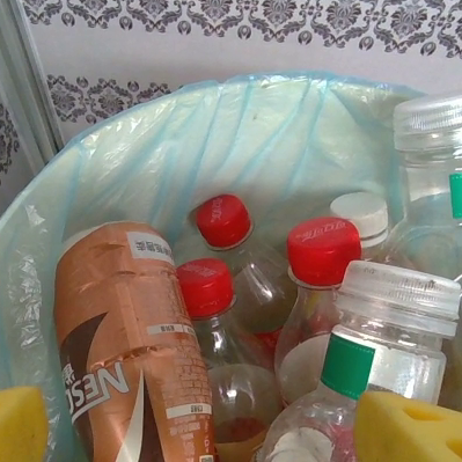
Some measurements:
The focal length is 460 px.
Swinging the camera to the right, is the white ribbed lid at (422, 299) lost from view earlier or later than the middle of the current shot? later
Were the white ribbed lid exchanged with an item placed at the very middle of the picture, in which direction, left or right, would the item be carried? right
